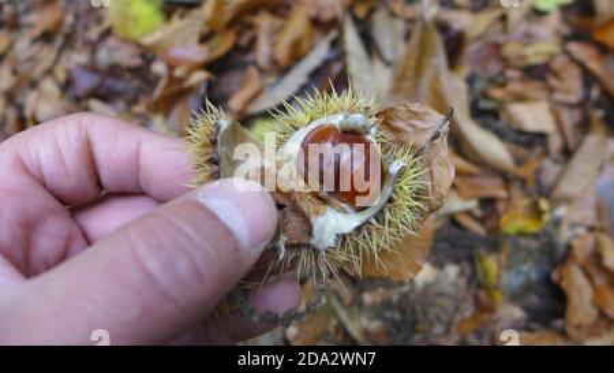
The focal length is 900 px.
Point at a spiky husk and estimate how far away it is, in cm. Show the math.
Position in the image: (352, 242)
Edge pixels: (205, 108), (410, 234)
Span in the image = √((410 - 205)² + (234 - 108)²) = 241 px
Real span ≈ 6.0 cm
Distance = focal length × real span / span in the image = 900 × 6.0 / 241 = 22.4 cm
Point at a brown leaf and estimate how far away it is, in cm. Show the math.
Position in the image: (423, 144)
Edge pixels: (401, 104), (446, 193)
Span in the image = √((446 - 401)² + (193 - 104)²) = 100 px
Real span ≈ 2.6 cm
Distance = focal length × real span / span in the image = 900 × 2.6 / 100 = 23.4 cm
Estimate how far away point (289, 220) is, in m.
0.221
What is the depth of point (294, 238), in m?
0.221
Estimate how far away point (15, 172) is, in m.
0.259
